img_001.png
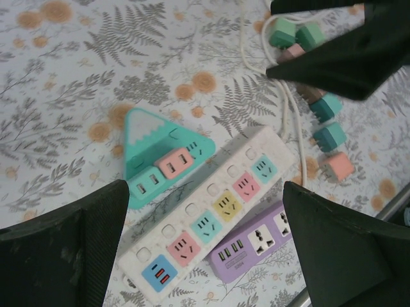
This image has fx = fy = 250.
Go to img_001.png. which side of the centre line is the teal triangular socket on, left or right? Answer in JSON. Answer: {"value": "left"}
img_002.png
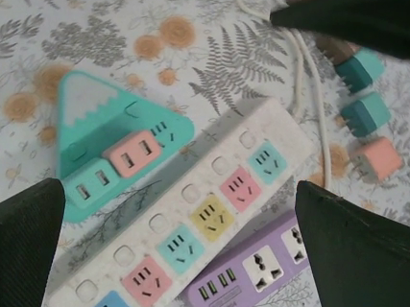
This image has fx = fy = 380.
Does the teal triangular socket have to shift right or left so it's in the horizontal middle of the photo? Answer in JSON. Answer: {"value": "right"}
